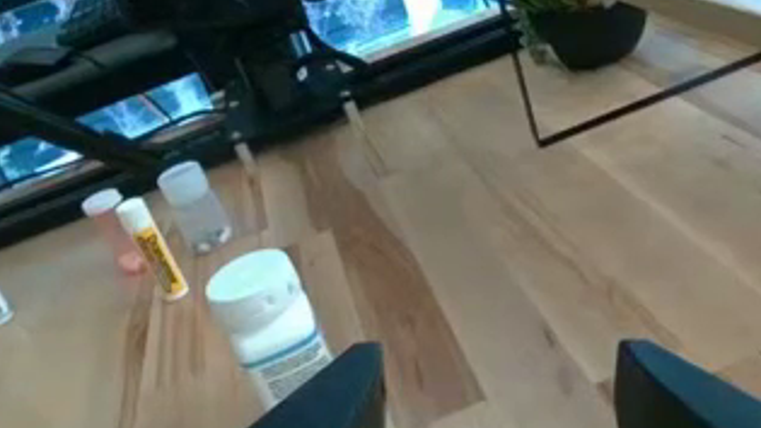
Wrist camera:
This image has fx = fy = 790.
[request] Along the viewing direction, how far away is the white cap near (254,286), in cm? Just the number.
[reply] 33.6
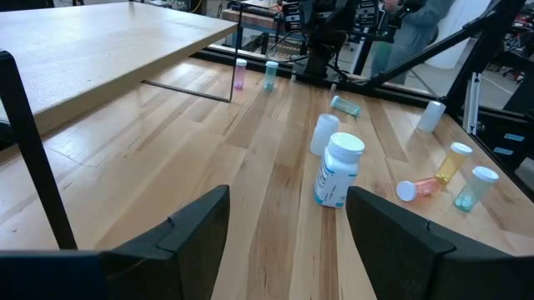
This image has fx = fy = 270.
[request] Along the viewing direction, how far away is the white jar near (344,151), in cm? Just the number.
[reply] 29.3
